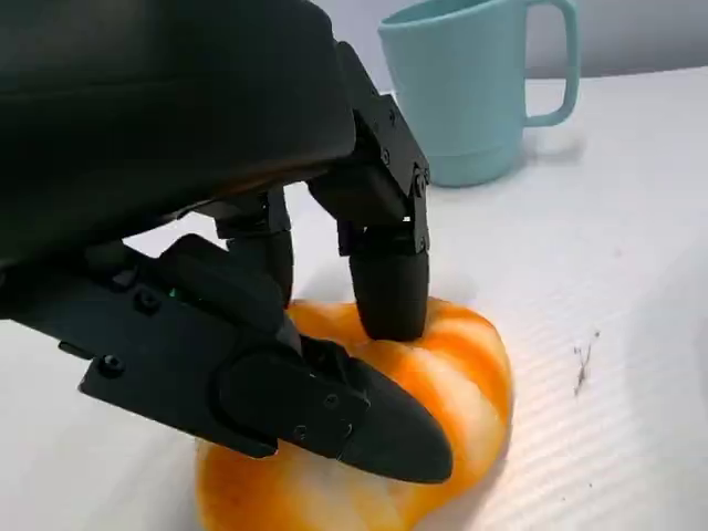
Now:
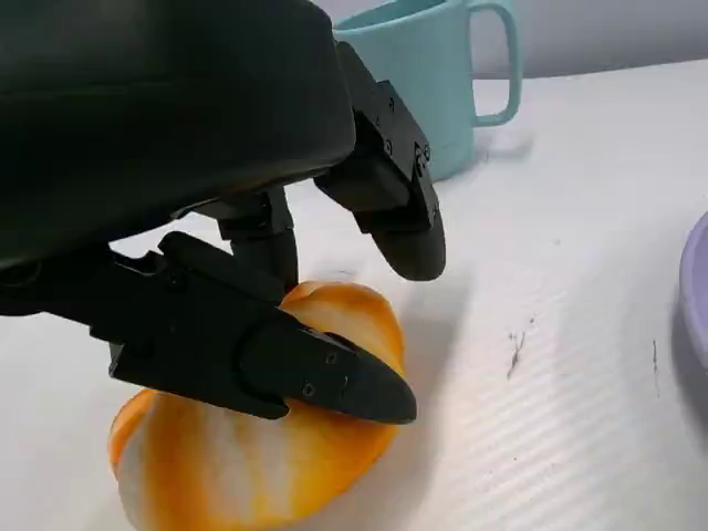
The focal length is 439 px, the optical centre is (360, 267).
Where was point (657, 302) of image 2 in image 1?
out of view
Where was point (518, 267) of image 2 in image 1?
[577, 275]
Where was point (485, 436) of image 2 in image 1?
[554, 459]
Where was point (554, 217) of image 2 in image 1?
[614, 223]
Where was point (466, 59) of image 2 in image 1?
[519, 56]
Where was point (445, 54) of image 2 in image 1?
[498, 50]
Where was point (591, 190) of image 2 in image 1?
[652, 196]
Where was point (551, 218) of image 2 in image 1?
[610, 224]
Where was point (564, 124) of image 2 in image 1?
[616, 126]
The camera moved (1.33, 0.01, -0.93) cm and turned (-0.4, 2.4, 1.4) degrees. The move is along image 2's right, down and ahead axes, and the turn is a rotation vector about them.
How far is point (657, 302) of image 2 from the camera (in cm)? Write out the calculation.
Same point in image 1: out of view, so can't triangulate
Depth by eye ~ 16.5 cm
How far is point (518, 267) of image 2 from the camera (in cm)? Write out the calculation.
Same point in image 1: (577, 275)
Lens distortion: small
Corrected for the turn = (577, 275) rotated by (0.4, -2.4, -1.4) degrees = (555, 267)
Parallax in x = 555 - 518 = 37 px
Pixels from centre = 555 - 360 = 195 px
Depth = (focal length * move right - pixels from centre * move ahead) / parallax = (439 * 1.33 - 195 * (-0.93)) / 37 = (583.87 - (-181.35)) / 37 = 765.22 / 37 = 20.7 cm
